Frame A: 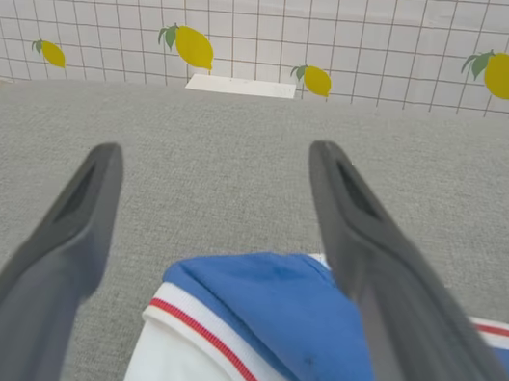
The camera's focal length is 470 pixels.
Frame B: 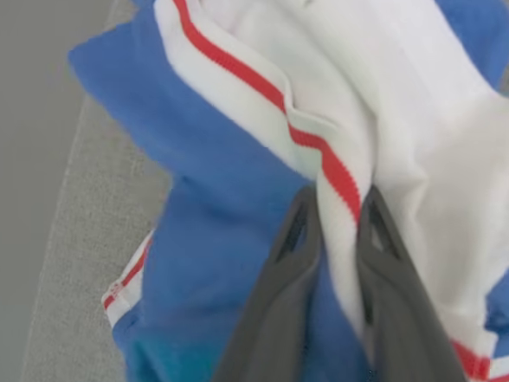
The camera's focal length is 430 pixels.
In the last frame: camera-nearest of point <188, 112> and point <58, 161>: point <188, 112>
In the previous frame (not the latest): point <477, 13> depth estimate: 82.3 cm
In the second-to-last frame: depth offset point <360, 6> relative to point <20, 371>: 78.0 cm
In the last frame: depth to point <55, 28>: 26.0 cm
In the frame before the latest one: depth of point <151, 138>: 36.7 cm
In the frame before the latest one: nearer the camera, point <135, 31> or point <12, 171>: point <12, 171>
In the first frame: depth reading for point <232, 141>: 36.5 cm
